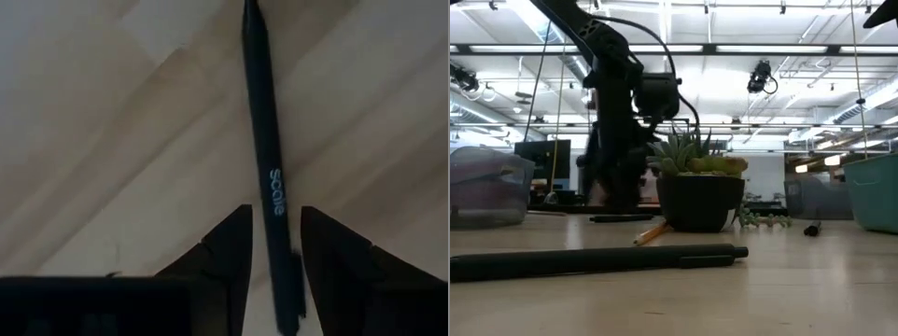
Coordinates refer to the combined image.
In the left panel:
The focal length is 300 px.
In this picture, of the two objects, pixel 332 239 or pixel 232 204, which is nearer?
pixel 332 239

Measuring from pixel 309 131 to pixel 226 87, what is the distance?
0.120 ft

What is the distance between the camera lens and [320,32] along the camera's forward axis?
0.110 metres

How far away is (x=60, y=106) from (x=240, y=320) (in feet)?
0.352

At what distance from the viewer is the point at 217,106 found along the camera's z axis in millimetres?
120

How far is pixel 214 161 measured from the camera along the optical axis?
0.408ft

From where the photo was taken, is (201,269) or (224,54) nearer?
(201,269)

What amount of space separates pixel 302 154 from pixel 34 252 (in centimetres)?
12.6

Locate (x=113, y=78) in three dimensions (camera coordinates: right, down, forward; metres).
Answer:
(-0.043, -0.035, 0.123)

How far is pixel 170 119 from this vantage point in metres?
0.123

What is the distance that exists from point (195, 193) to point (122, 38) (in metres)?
0.067

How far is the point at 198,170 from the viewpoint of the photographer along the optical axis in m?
0.126

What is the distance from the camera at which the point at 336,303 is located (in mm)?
72

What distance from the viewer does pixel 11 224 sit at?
141 millimetres

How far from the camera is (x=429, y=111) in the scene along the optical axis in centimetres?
11.0

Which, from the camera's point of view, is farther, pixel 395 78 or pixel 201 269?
pixel 395 78

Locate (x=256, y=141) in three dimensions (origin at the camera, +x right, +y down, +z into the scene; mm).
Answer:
(13, -10, 117)

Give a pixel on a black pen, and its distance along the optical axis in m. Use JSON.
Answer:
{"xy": [265, 177], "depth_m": 0.116}
